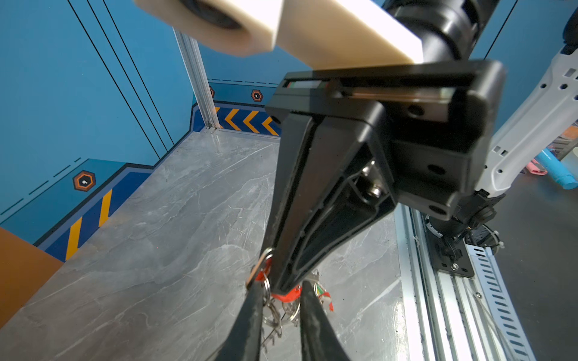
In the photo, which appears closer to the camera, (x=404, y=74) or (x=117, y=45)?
(x=404, y=74)

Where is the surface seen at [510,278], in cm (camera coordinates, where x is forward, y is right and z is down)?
(39.1, 44.1, 18.3)

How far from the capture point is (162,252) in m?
0.455

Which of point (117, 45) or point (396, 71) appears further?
point (117, 45)

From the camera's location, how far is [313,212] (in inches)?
3.41

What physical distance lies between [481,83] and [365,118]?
0.108ft

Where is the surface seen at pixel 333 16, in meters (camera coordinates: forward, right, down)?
(0.059, 0.015, -0.044)

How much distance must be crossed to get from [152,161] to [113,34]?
0.309m

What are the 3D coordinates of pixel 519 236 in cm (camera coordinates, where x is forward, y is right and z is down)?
(44.6, 52.4, 12.2)

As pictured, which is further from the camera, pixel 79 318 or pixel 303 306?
pixel 79 318

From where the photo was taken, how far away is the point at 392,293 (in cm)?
38.2

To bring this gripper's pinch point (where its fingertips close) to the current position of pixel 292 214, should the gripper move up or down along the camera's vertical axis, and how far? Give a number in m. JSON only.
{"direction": "up", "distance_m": 0.035}

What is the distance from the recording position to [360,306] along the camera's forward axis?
0.368 meters

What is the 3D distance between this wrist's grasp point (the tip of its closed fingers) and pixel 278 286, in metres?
0.005

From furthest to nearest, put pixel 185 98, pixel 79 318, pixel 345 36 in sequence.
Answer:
1. pixel 185 98
2. pixel 79 318
3. pixel 345 36

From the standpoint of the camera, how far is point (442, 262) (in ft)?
1.336

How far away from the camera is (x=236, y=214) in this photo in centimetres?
51.7

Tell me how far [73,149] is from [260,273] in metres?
0.562

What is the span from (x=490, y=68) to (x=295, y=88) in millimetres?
77

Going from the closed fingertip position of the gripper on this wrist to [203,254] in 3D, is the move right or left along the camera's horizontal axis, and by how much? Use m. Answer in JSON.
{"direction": "left", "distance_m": 0.171}

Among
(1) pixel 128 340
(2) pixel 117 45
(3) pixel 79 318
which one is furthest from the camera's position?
(2) pixel 117 45

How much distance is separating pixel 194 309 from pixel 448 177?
438 mm

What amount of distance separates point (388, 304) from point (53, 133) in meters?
0.713

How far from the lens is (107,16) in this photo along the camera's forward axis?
18.11 inches

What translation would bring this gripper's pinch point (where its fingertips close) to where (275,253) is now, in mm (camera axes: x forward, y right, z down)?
(2, -2, -17)

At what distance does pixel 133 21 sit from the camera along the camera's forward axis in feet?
1.689

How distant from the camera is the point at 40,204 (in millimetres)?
399
